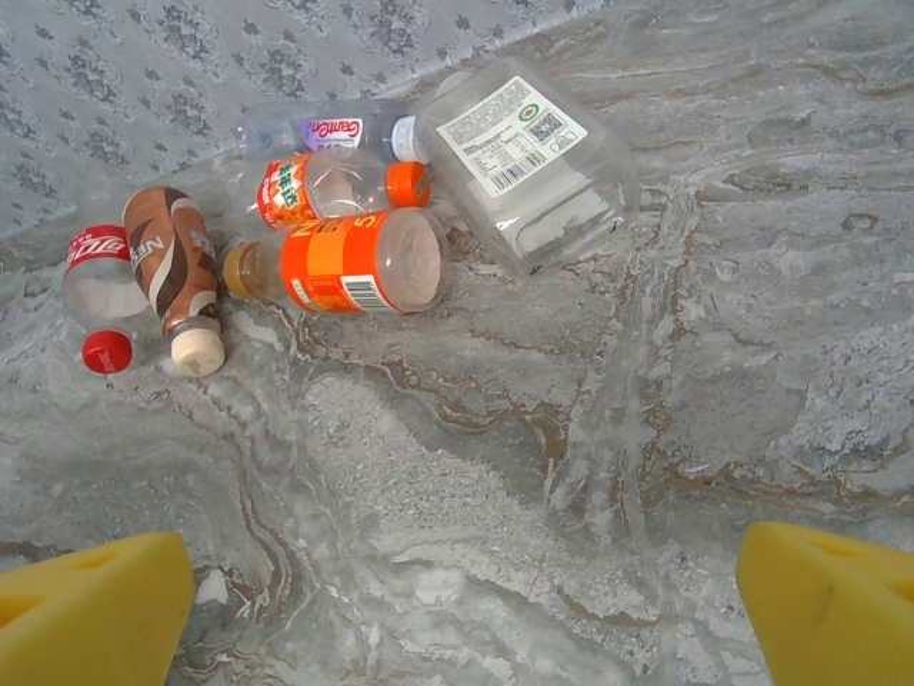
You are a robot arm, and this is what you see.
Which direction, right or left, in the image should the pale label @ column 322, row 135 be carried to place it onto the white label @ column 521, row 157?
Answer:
Right
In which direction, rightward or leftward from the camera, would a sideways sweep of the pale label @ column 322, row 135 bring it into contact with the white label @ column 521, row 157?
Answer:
Rightward
